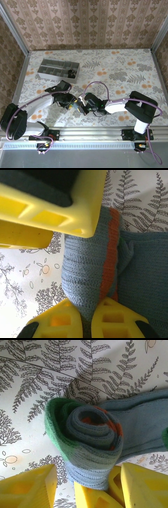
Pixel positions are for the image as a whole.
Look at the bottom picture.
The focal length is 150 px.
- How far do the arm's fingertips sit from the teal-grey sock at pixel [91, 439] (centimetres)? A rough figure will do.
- Distance is 2 cm.
